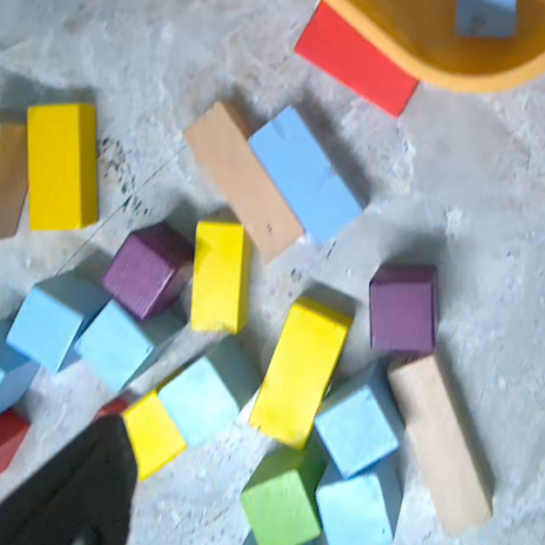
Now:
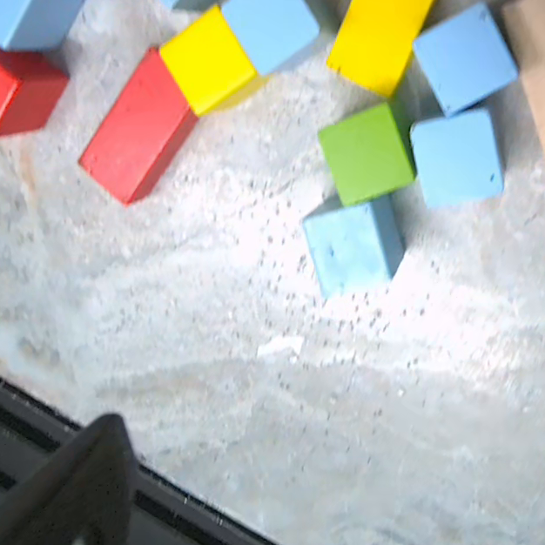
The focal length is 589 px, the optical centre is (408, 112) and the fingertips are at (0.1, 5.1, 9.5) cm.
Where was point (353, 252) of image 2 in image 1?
out of view
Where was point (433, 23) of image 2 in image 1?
[333, 392]
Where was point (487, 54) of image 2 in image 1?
[374, 430]
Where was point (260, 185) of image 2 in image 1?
[197, 515]
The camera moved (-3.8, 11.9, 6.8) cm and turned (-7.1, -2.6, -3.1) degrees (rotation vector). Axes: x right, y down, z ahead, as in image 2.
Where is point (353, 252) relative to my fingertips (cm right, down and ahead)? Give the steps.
In image 1: out of view, so can't triangulate
Depth: about 22.6 cm
Right of the camera: about -2.1 cm
Down from the camera: about 5.0 cm
From the fingertips = (right, down, depth) - fingertips = (-2.1, 5.0, 22.6) - (0.1, 5.1, 9.5) = (-2.2, -0.1, 13.1) cm
Between the fingers? no
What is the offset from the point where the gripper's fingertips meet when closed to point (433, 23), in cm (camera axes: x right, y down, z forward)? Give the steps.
In image 1: (333, 392)
Lens distortion: small, but non-square pixels can throw off triangulation
Depth: about 24.3 cm
Right of the camera: about 1.1 cm
Down from the camera: about -3.4 cm
From the fingertips = (right, down, depth) - fingertips = (1.1, -3.4, 24.3) - (0.1, 5.1, 9.5) = (1.0, -8.5, 14.8) cm
Between the fingers? no
